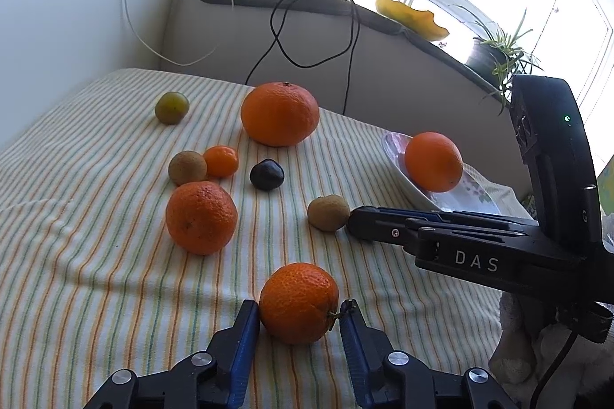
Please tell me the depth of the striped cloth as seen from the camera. About 9.9 centimeters
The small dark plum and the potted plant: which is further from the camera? The potted plant
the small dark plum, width About 2.4 centimeters
